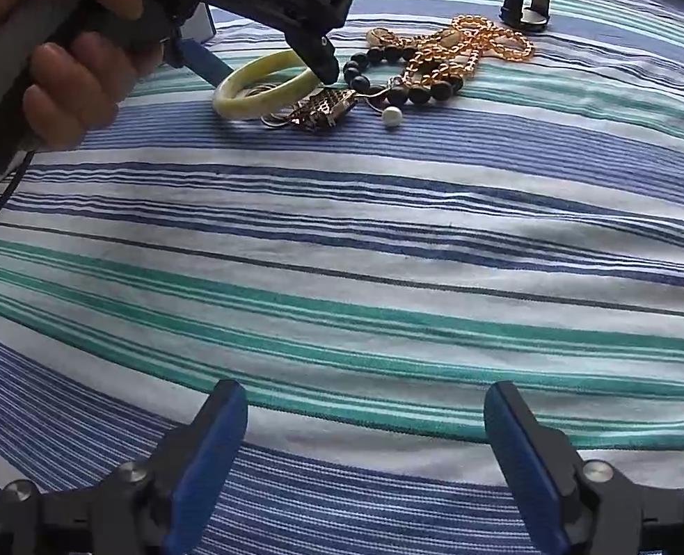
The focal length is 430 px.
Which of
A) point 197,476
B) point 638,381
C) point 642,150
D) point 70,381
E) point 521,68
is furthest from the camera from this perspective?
point 521,68

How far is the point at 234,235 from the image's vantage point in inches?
7.66

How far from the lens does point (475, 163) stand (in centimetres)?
20.4

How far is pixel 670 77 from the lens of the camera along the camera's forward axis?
24.3 centimetres

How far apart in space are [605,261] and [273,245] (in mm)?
148

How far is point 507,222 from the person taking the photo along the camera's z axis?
0.584ft

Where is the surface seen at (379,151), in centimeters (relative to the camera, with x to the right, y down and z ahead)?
(1.9, -6.5, 21.6)

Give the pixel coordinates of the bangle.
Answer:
(259, 89)

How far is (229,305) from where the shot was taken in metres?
0.173

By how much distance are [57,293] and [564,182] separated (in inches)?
10.54

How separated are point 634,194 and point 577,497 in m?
0.179

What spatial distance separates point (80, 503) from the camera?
2.65 inches

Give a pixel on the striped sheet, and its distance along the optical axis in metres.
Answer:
(510,242), 0.172 metres

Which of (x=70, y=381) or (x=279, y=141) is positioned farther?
(x=279, y=141)

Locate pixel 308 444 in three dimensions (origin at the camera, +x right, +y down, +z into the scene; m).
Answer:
(-0.012, 0.056, 0.136)

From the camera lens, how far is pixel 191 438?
3.43 inches

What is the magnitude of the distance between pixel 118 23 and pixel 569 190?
21.4cm

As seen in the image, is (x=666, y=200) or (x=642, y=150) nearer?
(x=666, y=200)

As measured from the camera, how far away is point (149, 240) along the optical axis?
201 mm
